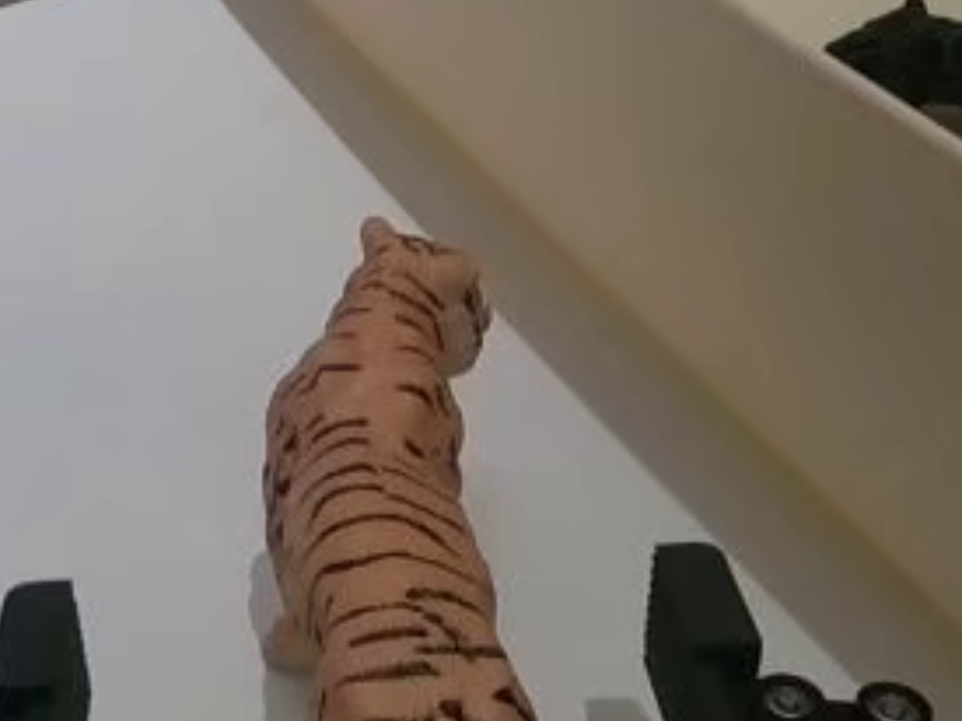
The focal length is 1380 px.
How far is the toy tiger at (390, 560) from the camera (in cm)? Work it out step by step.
Actual size ~ 2.4 cm
Edges: (269, 574), (481, 550)
Size in the image = sqrt((481 - 269)**2 + (574 - 550)**2) = 213 px
Distance from the camera = focal length * actual size / size in the image = 1380 * 2.4 / 213 = 15.5 cm
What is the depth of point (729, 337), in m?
0.21
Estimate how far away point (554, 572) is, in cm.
20.0
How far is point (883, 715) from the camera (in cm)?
14.9
